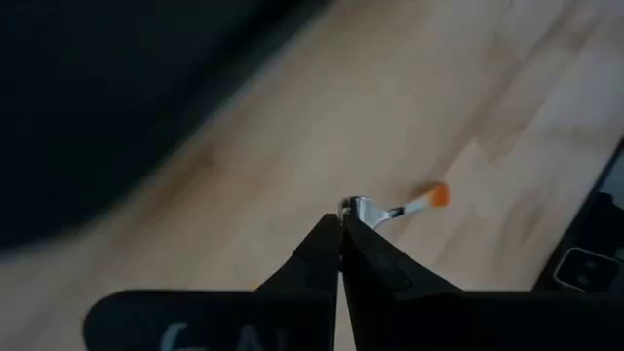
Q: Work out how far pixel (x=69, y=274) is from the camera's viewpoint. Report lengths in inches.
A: 5.2 in.
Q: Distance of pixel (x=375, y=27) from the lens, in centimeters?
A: Close to 18.8 cm.
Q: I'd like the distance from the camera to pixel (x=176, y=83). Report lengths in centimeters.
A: About 13.9 cm from the camera.
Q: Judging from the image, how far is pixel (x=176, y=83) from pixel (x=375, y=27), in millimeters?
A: It's about 119 mm.
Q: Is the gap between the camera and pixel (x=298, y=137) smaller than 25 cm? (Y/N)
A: Y
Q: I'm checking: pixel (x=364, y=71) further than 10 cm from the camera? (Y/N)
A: Y
